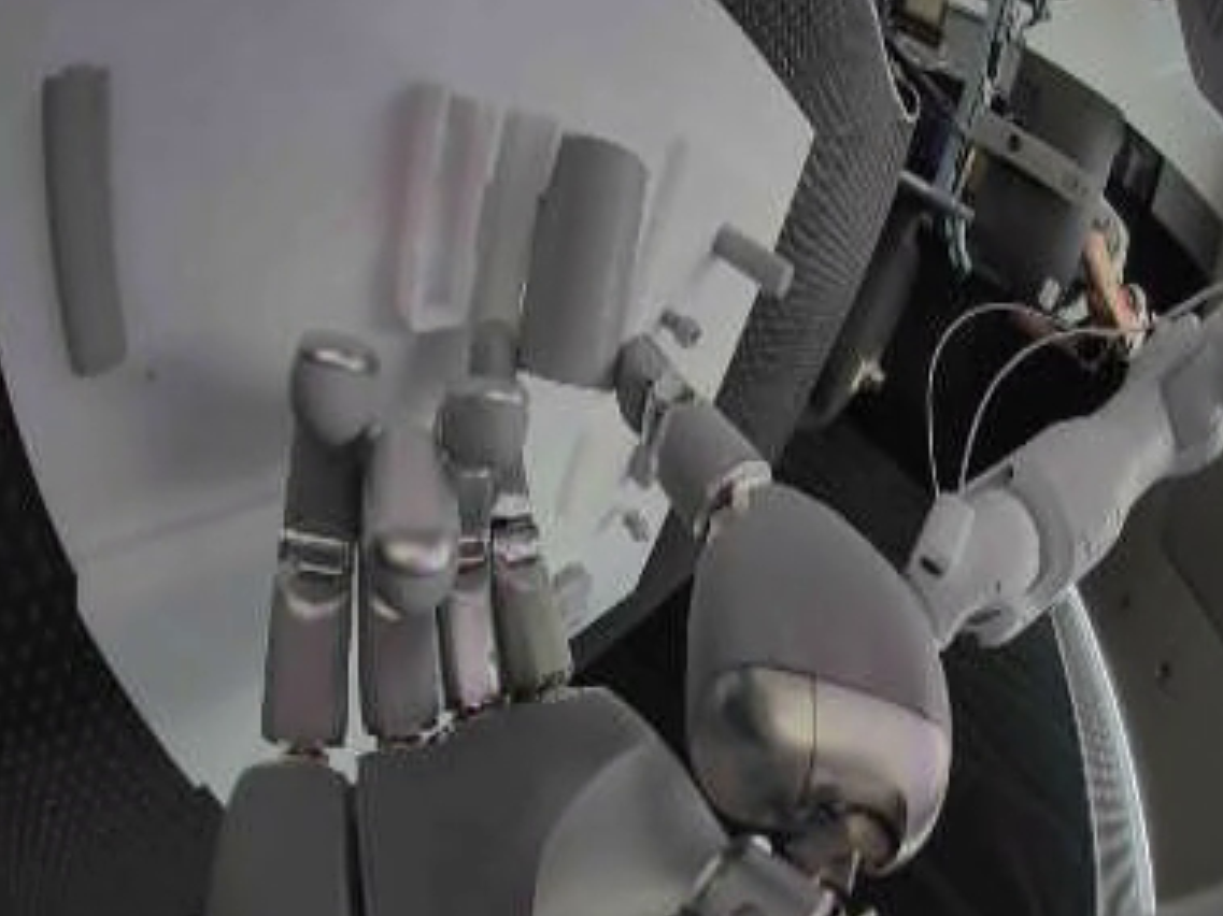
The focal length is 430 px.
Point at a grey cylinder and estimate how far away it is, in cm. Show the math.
Pixel: (585, 259)
Opposite edges: (534, 253), (633, 269)
Apparent size = sqrt((633 - 534)**2 + (269 - 253)**2) = 100 px
True size ~ 3.0 cm
Distance from the camera = focal length * true size / apparent size = 430 * 3.0 / 100 = 12.9 cm
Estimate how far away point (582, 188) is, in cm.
11.4
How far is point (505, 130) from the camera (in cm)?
11.6
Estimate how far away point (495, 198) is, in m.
0.126
